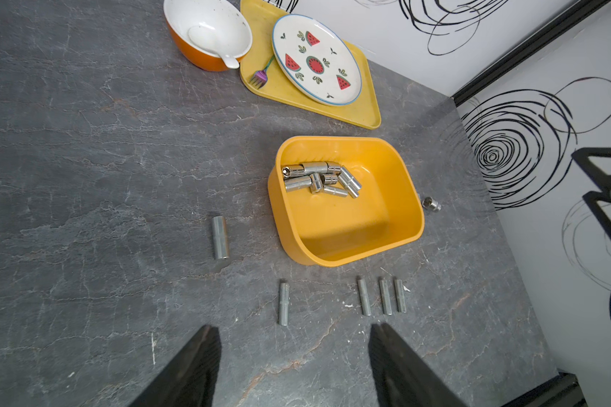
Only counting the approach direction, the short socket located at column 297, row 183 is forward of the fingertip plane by two hundred sixty-three millimetres.
